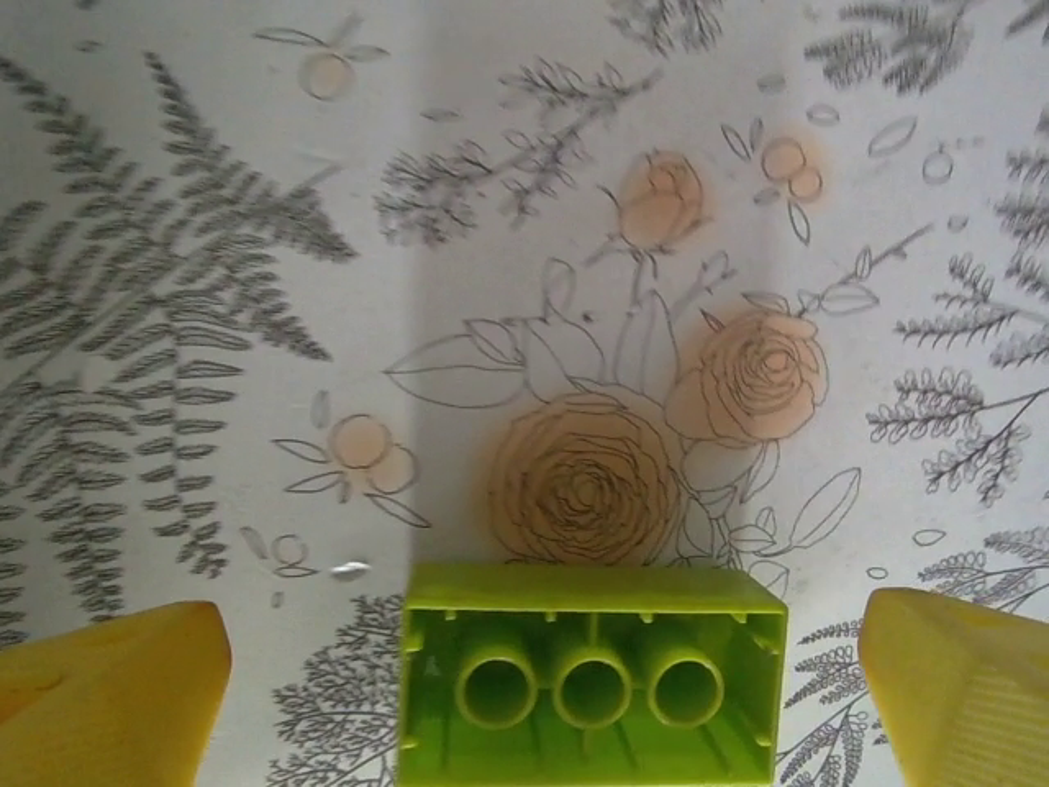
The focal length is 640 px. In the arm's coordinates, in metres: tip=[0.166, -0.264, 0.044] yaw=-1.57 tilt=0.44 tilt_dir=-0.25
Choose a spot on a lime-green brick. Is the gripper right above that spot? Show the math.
Lime-green brick: at (548, 673)
Where the gripper would land: (535, 606)
Error right in the picture ≈ 0.002 m
Error up in the picture ≈ -0.013 m
Picture right, in the arm's axes = (cos(yaw), sin(yaw)) = (cos(-1.57), sin(-1.57)) = (0.001, -1.000)
Picture up, in the arm's axes = (-sin(yaw), cos(yaw)) = (1.000, 0.001)
Move = error right · picture right + error up · picture up = 0.002 · (0.001, -1.000) + (-0.013) · (1.000, 0.001) = (-0.013, -0.002) m
Goal = tip + move = (0.166, -0.264) + (-0.013, -0.002) = (0.153, -0.266) m
Length of the move = √((-0.013)² + (-0.002)²) = 0.013 m
Lined up (within 0.02 m)? 0.013 < 0.02, so yes
